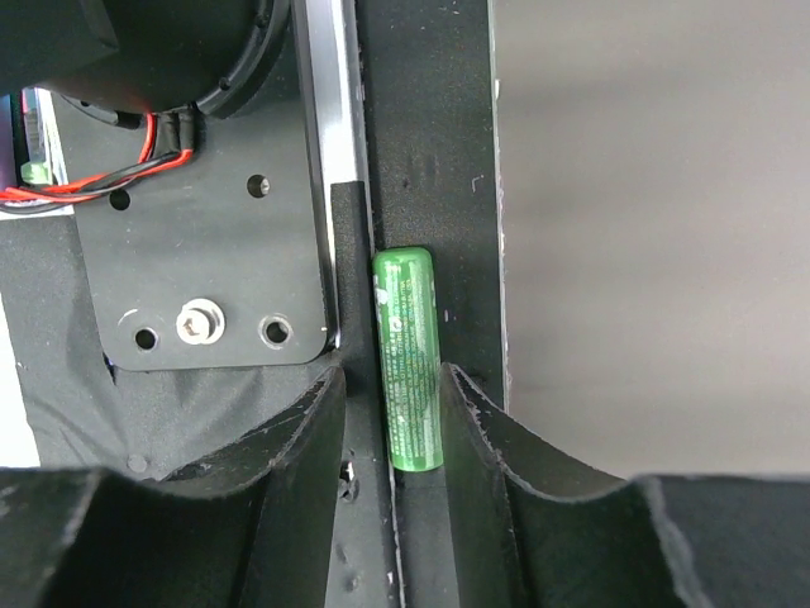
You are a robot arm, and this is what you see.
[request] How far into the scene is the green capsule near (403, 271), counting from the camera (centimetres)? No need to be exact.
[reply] 14 centimetres
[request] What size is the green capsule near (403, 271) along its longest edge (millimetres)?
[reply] 68 millimetres
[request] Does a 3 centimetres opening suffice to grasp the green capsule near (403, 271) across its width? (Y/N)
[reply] Y
